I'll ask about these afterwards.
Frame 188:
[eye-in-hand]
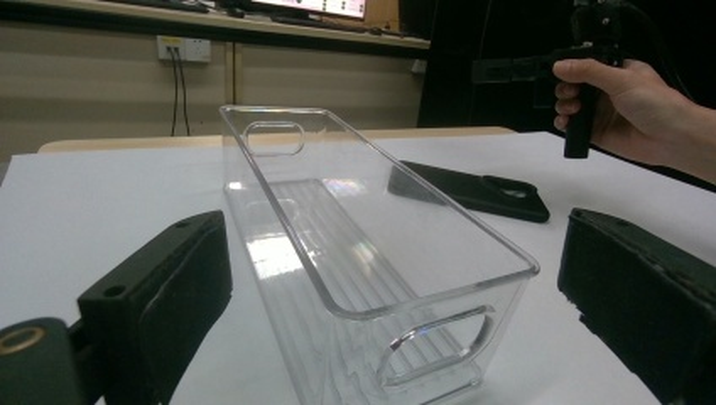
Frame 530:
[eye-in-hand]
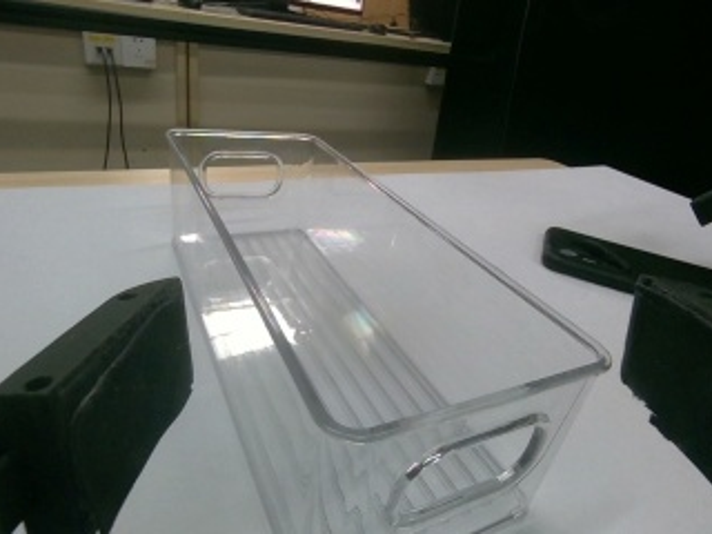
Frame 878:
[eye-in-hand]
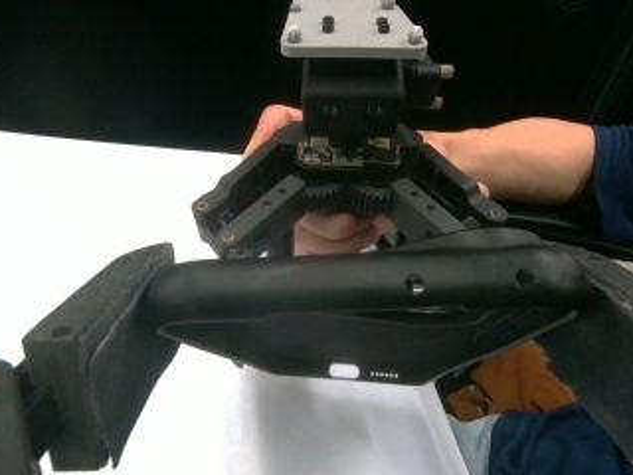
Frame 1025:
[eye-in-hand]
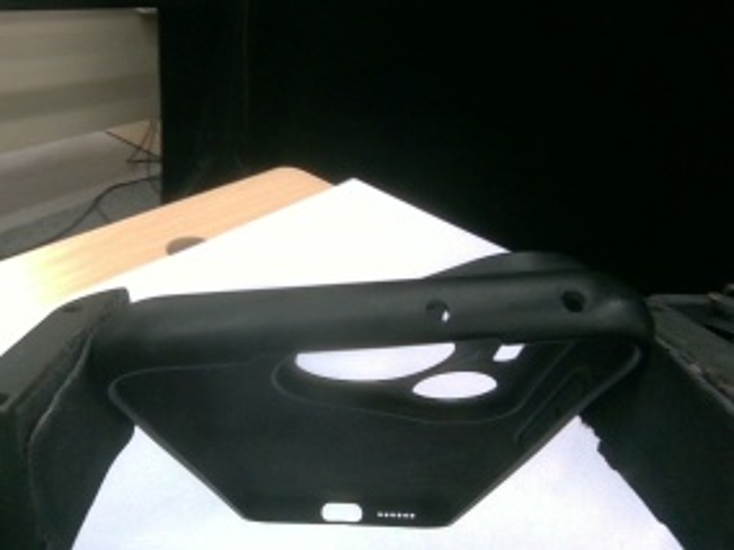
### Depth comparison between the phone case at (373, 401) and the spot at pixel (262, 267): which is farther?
The spot at pixel (262, 267)

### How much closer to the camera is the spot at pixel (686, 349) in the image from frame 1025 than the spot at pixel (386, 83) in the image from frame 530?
1716 millimeters

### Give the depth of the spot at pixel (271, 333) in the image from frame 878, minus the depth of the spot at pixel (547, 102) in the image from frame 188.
-284 millimeters

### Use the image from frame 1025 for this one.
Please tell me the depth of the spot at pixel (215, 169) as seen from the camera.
1631 millimeters

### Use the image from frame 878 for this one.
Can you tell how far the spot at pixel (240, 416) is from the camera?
219 millimeters

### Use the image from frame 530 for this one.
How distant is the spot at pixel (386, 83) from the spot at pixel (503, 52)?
469 millimeters

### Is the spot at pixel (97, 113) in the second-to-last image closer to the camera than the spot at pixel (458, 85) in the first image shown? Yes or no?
Yes

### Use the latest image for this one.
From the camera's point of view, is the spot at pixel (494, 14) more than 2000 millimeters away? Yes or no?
No

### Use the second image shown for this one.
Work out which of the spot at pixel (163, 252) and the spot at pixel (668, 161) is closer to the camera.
The spot at pixel (163, 252)

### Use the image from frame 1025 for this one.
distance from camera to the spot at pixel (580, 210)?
1079 millimeters

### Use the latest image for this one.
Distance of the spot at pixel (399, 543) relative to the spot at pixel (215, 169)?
1476 millimeters

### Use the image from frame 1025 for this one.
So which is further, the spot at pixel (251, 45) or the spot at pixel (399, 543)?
The spot at pixel (251, 45)

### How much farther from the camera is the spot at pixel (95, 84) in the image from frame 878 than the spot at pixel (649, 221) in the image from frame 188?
408 millimeters

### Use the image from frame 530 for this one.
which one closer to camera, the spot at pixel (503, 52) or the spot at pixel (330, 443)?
The spot at pixel (330, 443)

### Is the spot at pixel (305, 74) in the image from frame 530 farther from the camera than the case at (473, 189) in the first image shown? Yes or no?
Yes

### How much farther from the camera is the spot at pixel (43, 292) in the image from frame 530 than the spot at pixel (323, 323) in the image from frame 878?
167 millimeters

